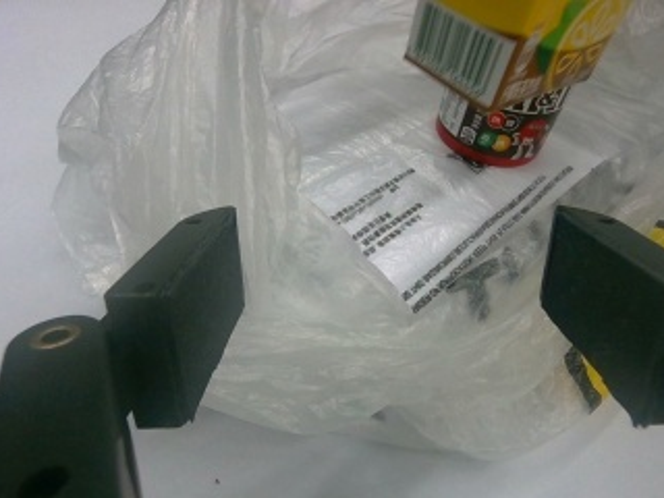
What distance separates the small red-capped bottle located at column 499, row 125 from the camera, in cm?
22.8
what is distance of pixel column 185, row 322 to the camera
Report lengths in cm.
7.8
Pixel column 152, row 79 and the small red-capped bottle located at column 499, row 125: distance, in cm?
16.7
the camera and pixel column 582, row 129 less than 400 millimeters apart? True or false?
True.
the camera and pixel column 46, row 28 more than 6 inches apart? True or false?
True.
